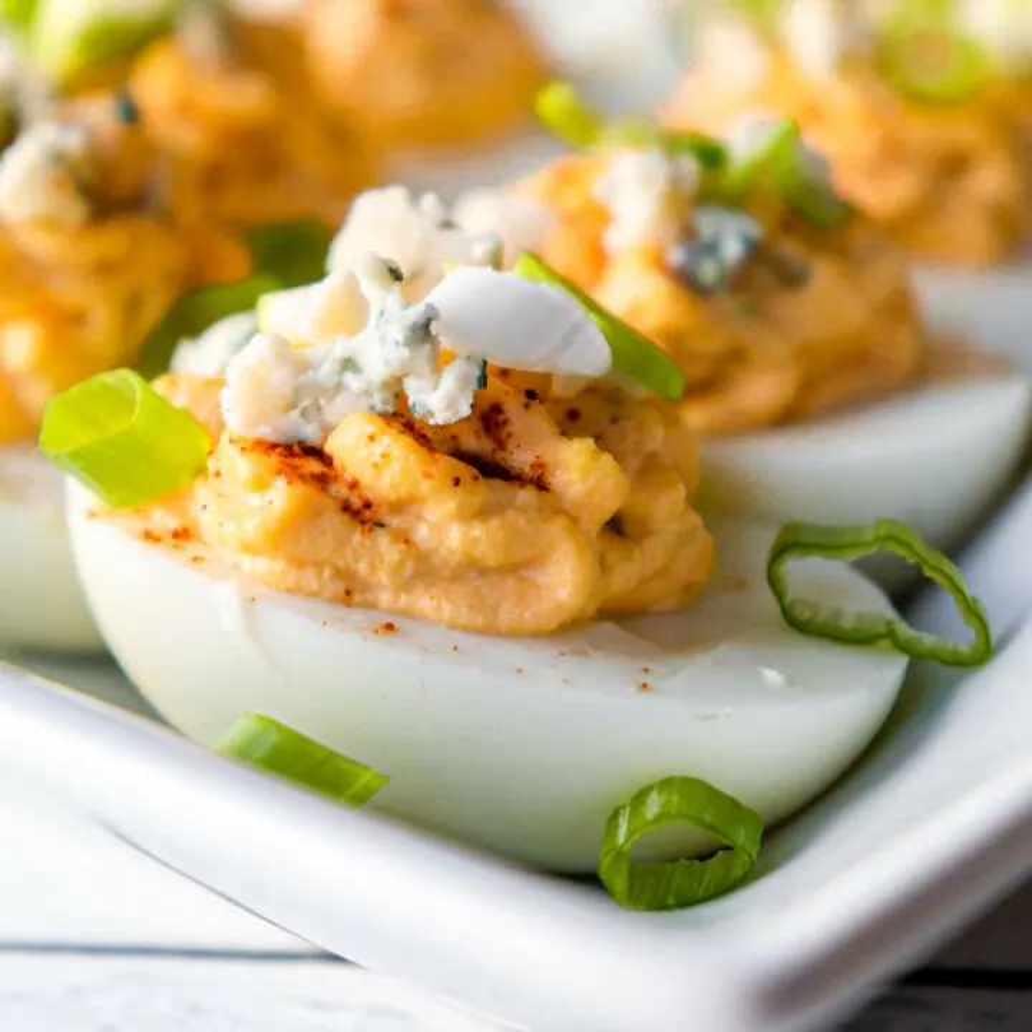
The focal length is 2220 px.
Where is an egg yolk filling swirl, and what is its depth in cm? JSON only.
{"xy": [435, 475], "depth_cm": 13.1}
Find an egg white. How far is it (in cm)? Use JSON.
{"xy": [505, 694], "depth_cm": 13.0}
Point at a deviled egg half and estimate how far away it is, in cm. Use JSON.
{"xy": [465, 558], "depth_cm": 13.2}
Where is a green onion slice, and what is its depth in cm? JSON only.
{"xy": [876, 622], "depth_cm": 14.2}
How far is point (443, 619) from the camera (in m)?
0.133
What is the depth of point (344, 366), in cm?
13.4
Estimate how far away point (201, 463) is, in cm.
14.0
